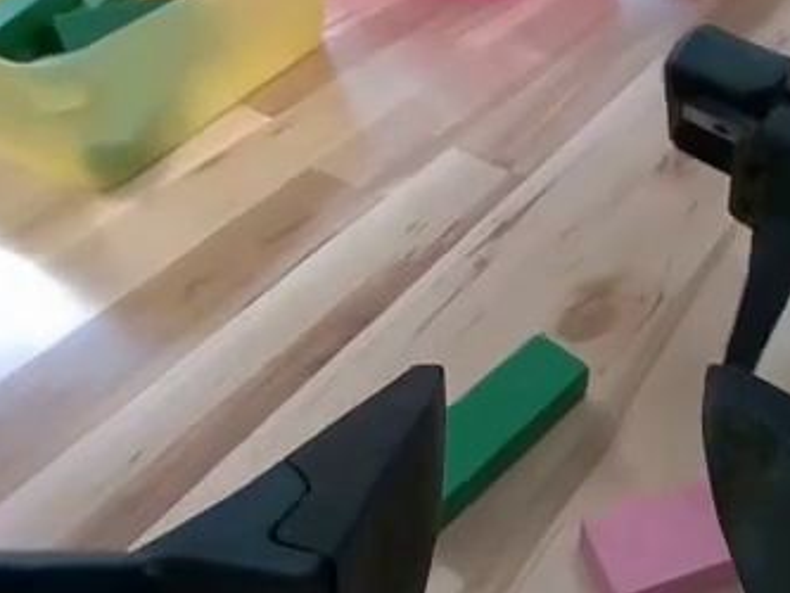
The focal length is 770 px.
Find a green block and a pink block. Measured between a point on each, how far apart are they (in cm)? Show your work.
Green block: at (499, 418), depth ≈ 24.3 cm
Pink block: at (653, 546), depth ≈ 22.1 cm
Offset in the image plane ≈ 5.6 cm
Depth offset = 24.3 − 22.1 = 2.2 cm
Total distance = √(offset in the image plane² + depth offset²) = √(5.6² + 2.2²) = 6.0 cm
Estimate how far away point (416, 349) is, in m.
0.280
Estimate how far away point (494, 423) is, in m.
0.241
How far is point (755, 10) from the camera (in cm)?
47.9
